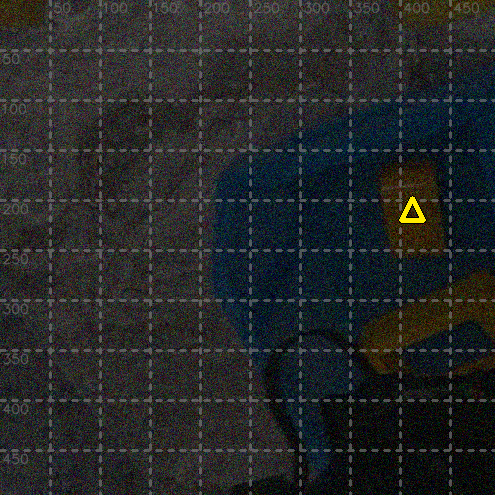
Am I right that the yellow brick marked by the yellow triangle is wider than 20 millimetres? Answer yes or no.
yes
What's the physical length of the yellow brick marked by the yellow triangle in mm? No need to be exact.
around 61 millimetres
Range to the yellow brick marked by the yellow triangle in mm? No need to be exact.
Its depth is about 354 millimetres.
